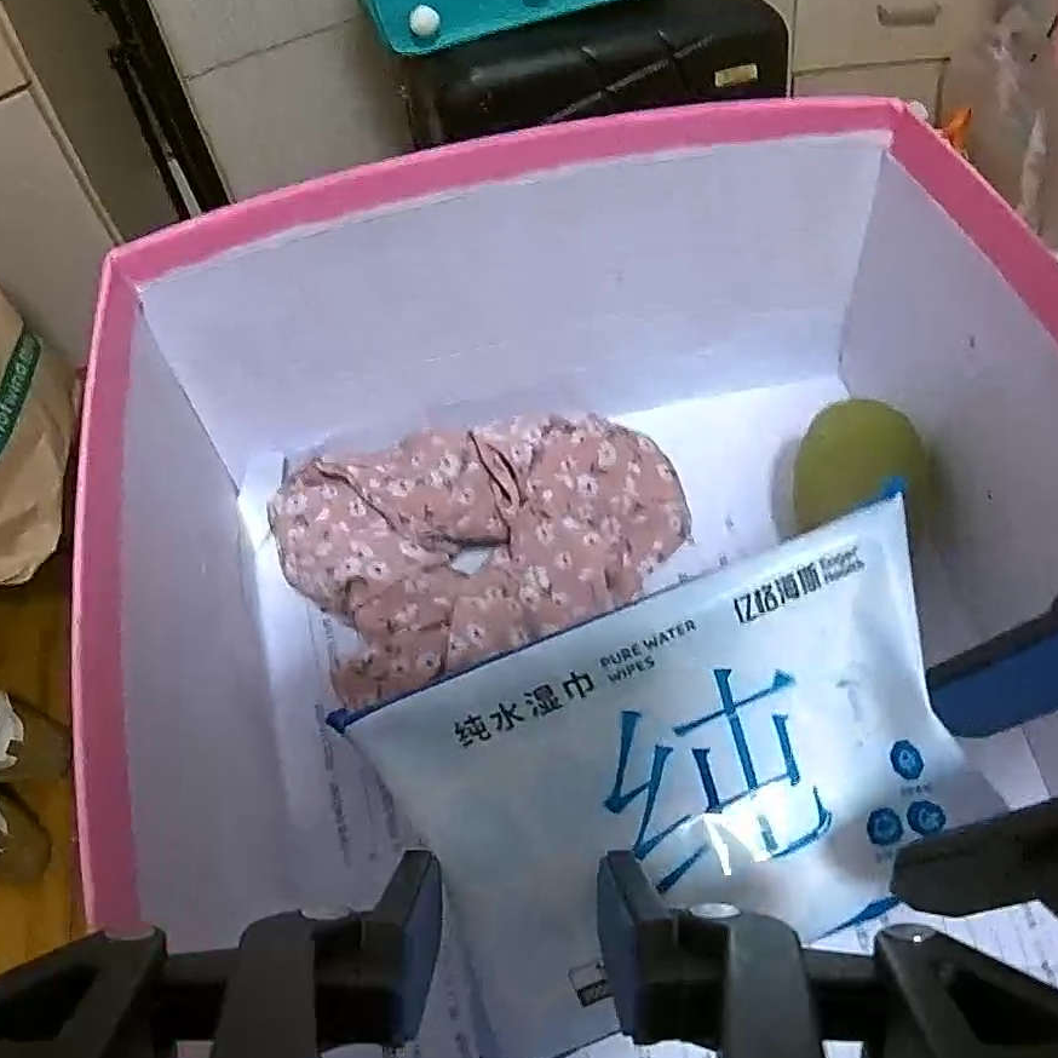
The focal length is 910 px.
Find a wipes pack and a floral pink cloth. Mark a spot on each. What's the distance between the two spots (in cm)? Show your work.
Wipes pack: pixel (743, 730), depth ≈ 16.6 cm
Floral pink cloth: pixel (575, 512), depth ≈ 22.3 cm
Offset across the image ≈ 5.7 cm
Depth offset = 22.3 − 16.6 = 5.7 cm
Straight-line distance = √(offset across the image² + depth offset²) = √(5.7² + 5.7²) = 8.1 cm
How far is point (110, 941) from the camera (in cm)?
9.6
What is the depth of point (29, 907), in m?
0.937
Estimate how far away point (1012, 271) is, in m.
0.170
